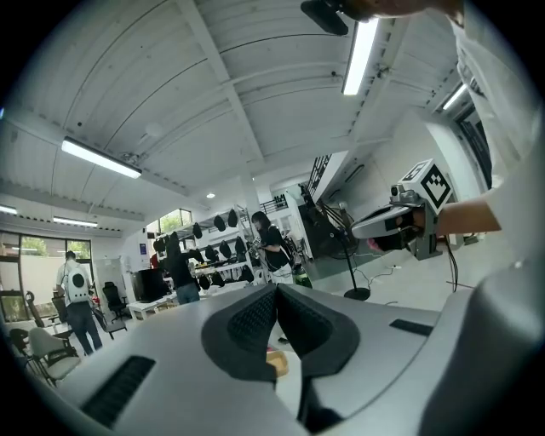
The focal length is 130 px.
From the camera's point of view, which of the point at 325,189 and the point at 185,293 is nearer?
the point at 185,293

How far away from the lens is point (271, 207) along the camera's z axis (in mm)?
7907

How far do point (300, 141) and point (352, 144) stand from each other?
1.242m

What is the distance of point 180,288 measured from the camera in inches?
57.07

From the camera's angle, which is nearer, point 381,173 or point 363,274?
point 363,274

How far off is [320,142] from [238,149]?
1715mm

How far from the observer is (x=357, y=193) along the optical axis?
479.1cm

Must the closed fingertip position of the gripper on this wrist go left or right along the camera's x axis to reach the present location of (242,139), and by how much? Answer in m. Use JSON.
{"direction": "left", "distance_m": 0.541}

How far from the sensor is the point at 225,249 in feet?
6.038

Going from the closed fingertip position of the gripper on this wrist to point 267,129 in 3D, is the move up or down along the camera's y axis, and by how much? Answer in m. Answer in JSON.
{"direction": "up", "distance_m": 1.494}

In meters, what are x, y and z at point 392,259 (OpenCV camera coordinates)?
(2.501, 0.870, 2.110)

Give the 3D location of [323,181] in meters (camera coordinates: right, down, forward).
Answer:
(2.038, -1.556, 5.121)

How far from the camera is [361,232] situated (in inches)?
8.37

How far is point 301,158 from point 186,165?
223.9 centimetres

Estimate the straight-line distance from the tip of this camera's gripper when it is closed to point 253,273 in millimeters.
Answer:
1881

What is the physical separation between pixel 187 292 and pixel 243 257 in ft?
3.204

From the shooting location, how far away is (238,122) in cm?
154.4

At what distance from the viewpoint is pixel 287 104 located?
1444mm

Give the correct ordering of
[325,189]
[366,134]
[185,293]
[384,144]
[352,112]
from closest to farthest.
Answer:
[185,293] → [352,112] → [366,134] → [384,144] → [325,189]

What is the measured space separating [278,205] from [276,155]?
18.090 feet

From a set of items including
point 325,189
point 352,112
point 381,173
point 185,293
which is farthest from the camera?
point 325,189

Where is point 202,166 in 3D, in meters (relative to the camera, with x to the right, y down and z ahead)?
(-1.386, -0.999, 2.171)

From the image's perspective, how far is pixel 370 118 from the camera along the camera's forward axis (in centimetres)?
180.7

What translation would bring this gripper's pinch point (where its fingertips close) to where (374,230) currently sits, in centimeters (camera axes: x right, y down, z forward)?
(17.0, -3.2, 8.6)

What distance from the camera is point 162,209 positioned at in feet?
9.017

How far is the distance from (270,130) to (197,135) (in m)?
1.129

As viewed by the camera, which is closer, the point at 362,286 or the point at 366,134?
the point at 362,286
